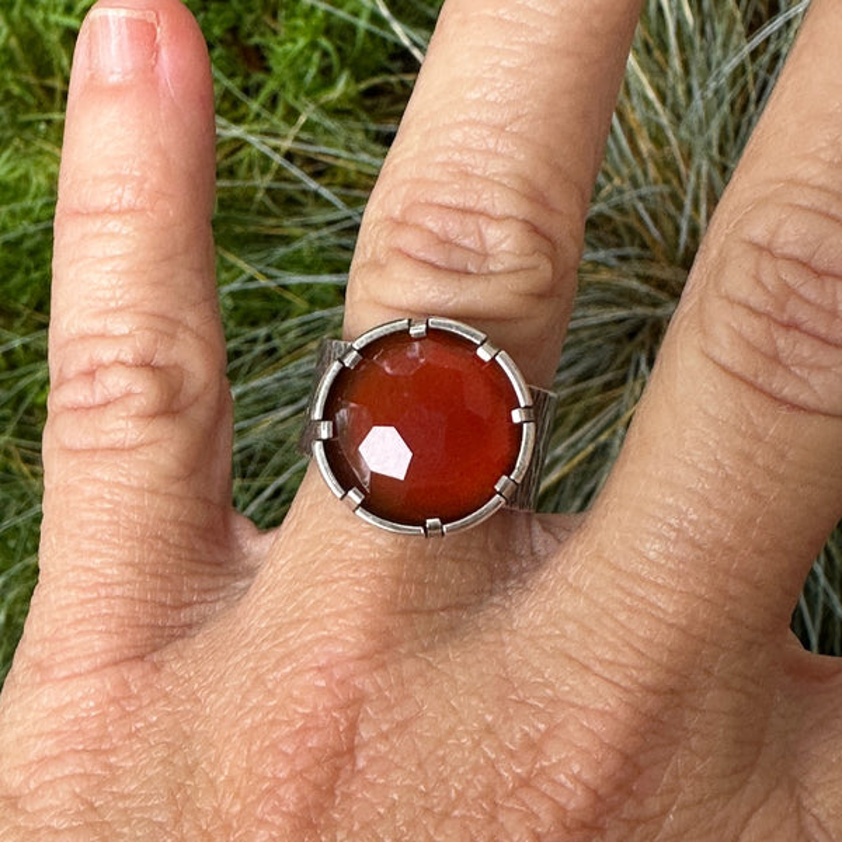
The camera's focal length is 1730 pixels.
Am I right that the prong setting at (517, 416) is wider than 40 millimetres? -> No.
Judging by the image, how wide do you think the ring at (425, 427) is in mm? -> Around 20 millimetres.
Where along the depth axis is the ring at (425, 427), counting from the camera in mm? -> Around 143 millimetres.
